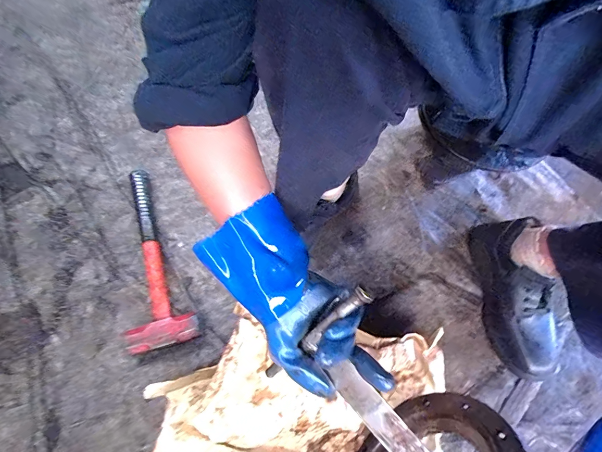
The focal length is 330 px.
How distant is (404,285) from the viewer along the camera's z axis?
580mm

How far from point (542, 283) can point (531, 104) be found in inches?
15.14

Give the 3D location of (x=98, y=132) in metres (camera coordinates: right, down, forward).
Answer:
(-0.397, -0.185, 0.655)

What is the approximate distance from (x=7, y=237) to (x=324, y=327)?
1.962 feet

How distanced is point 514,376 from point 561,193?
1.324 ft

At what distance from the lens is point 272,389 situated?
1.452ft

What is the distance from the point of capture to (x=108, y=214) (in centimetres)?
60.3

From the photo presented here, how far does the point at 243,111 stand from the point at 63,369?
1.621 ft

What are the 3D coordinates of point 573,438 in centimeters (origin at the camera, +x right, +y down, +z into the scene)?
(41.0, 32.0, 50.2)

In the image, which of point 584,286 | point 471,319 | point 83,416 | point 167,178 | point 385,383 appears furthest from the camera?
point 167,178

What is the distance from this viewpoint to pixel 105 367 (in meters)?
0.516

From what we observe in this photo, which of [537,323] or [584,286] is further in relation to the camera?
[537,323]

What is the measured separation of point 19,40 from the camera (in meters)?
0.724

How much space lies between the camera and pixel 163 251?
1.922ft

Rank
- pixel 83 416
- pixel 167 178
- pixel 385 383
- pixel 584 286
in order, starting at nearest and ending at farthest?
pixel 385 383
pixel 584 286
pixel 83 416
pixel 167 178

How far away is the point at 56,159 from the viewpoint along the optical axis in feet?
2.072

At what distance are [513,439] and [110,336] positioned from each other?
56.0 cm

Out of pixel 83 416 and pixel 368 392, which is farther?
pixel 83 416

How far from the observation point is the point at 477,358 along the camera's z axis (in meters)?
0.545

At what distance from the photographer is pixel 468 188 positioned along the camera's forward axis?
2.236ft

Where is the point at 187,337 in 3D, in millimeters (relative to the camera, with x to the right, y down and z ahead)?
(-175, 173, 516)

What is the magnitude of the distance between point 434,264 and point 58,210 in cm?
68.6

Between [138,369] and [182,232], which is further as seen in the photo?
[182,232]
